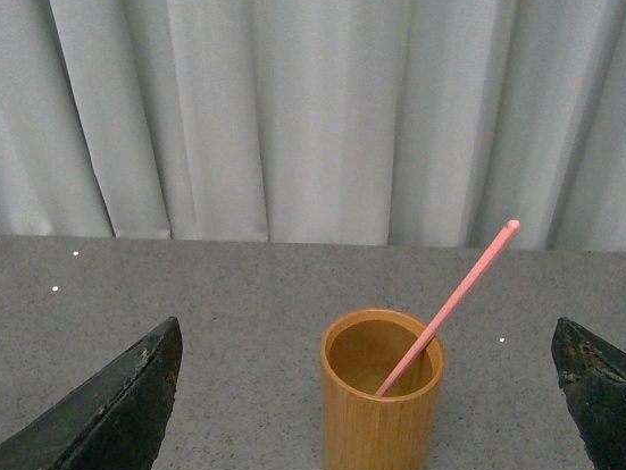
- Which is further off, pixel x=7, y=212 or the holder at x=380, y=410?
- pixel x=7, y=212
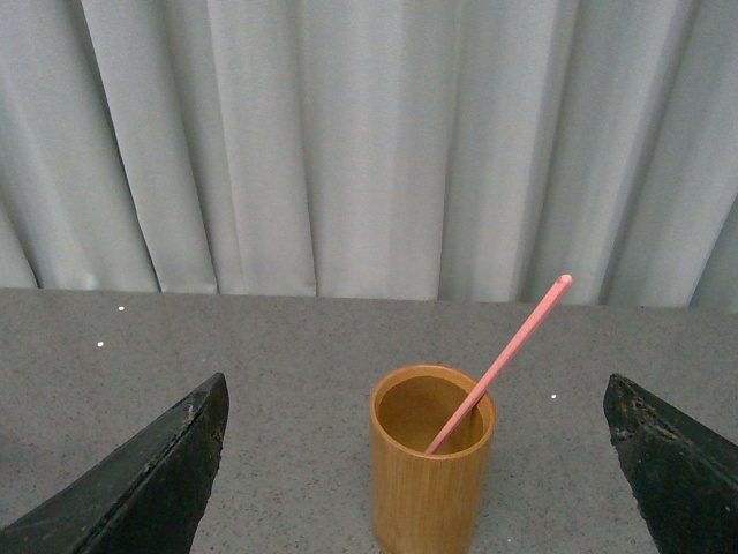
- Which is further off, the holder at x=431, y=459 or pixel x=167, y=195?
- pixel x=167, y=195
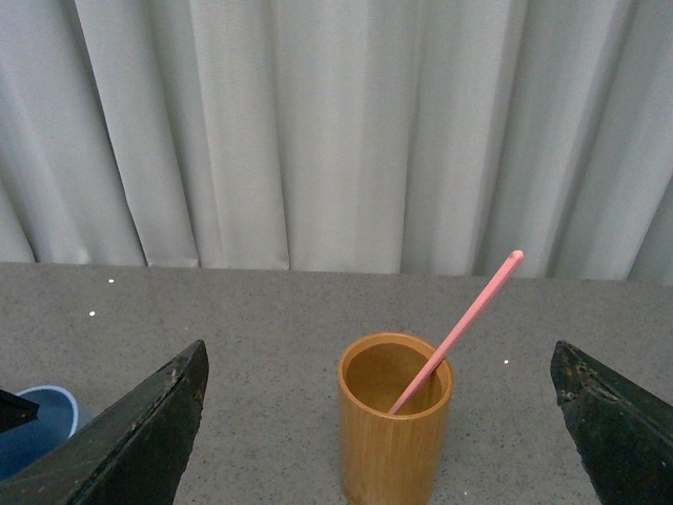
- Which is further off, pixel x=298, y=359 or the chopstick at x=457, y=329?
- pixel x=298, y=359
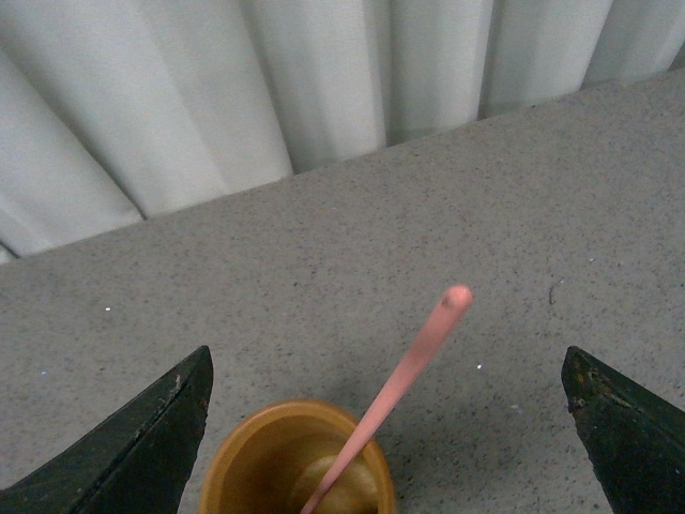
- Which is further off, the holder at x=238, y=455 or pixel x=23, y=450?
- pixel x=23, y=450
